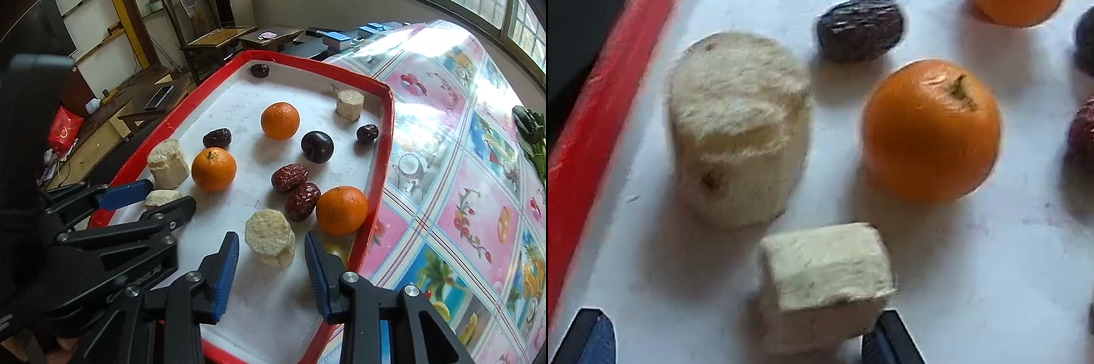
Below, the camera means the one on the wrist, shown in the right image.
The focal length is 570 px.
How wide is the big cane stump seen at (741, 129), so I know how far to open the claw in centimetres? -> Roughly 3.2 centimetres.
how long is the big cane stump seen at (741, 129)
(in centimetres) -> Around 4.8 centimetres long.
Which is farther away in this picture, the small cane block seen at (823, 290) or the dark date seen at (860, 27)? -> The dark date lies farther out.
